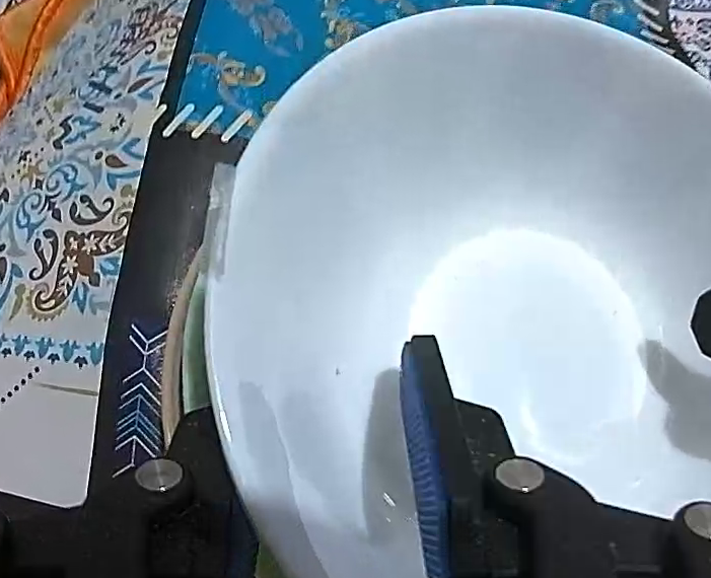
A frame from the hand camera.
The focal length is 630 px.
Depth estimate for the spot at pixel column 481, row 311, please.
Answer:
14.4 cm
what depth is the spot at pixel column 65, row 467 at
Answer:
15.9 cm
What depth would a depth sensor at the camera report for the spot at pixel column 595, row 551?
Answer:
6.8 cm
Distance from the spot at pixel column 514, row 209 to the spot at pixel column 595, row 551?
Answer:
9.8 cm
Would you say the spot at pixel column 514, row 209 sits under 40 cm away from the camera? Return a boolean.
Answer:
true
